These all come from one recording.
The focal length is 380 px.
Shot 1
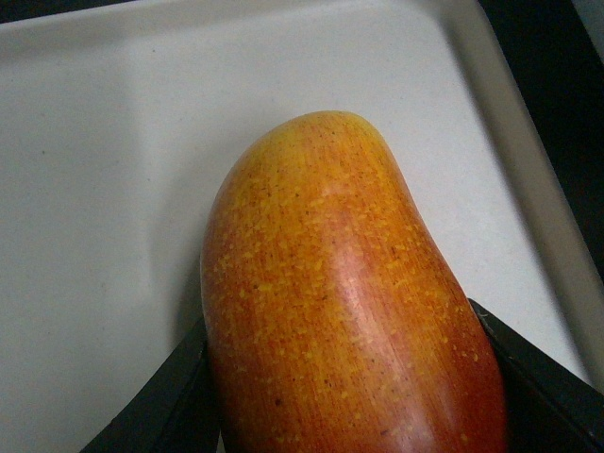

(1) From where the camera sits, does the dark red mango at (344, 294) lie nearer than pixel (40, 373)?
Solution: Yes.
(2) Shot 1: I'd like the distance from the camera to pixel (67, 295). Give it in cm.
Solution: Approx. 11.5 cm.
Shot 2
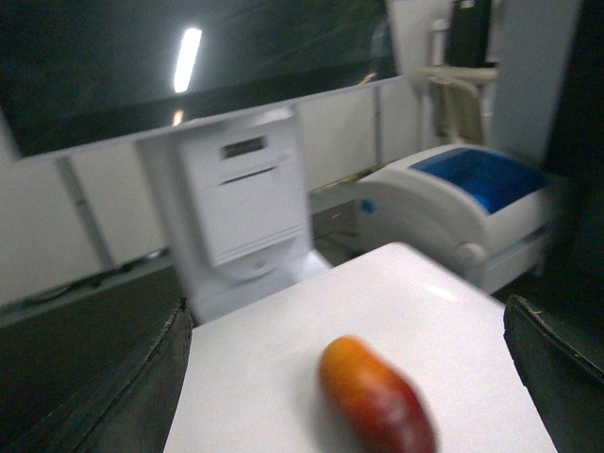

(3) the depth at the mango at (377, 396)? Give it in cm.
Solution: Approx. 25.7 cm.
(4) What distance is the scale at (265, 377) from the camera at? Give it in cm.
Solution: Approx. 33.9 cm.
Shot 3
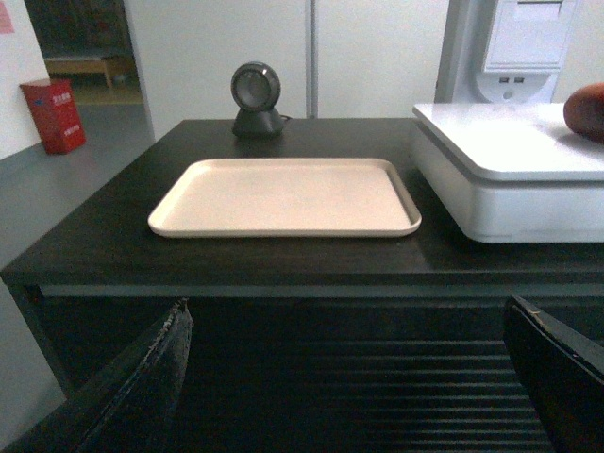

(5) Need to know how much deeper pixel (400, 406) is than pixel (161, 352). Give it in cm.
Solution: Approx. 34.6 cm.
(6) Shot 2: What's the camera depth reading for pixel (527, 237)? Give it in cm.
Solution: Approx. 50.5 cm.
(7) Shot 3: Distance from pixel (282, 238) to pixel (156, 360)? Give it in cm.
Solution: Approx. 32.4 cm.
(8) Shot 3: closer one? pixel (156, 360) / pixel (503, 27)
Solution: Pixel (156, 360).
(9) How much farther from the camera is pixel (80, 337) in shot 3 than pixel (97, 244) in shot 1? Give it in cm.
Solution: 27.9 cm.
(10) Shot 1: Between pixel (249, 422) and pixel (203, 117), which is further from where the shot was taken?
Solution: Pixel (203, 117).
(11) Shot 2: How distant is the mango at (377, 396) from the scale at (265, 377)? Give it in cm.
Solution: Approx. 12.1 cm.
